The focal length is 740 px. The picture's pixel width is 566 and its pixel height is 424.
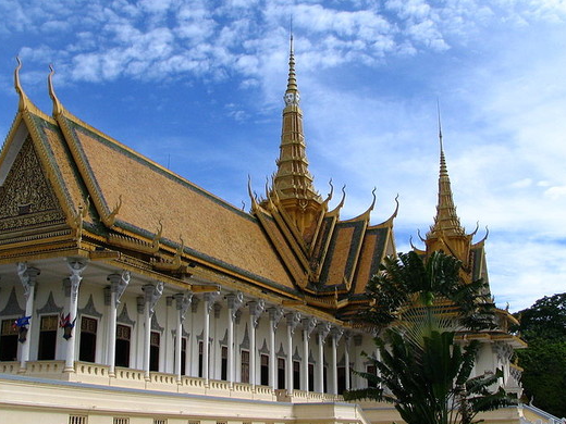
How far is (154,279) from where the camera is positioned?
19.5 m

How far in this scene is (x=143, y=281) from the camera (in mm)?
19616

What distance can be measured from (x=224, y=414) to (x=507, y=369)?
83.7 feet

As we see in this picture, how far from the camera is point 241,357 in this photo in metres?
25.9

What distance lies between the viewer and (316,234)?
36628mm

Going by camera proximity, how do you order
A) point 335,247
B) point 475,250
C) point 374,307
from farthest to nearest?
point 475,250
point 335,247
point 374,307

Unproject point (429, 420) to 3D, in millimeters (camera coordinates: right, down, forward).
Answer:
(3930, 5596, 19774)

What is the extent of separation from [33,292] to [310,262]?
719 inches

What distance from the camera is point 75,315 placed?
1769 centimetres

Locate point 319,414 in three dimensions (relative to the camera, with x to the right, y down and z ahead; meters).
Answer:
(1.02, 5.67, 20.56)

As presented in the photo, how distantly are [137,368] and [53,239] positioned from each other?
4389mm

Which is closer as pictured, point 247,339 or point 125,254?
point 125,254

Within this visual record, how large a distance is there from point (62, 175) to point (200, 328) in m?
6.87

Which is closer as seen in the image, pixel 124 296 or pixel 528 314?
pixel 124 296

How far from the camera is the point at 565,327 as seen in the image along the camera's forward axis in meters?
68.5

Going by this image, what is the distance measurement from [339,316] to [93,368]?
16888 mm

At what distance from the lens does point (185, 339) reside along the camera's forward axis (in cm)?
2277

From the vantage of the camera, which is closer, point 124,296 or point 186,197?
point 124,296

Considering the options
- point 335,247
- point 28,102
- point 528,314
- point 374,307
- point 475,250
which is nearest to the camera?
point 28,102

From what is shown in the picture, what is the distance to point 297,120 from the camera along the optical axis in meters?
42.6

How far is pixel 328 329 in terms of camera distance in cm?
3027

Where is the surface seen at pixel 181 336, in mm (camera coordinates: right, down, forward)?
(-2928, 3587, 21175)

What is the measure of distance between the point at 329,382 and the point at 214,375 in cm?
899
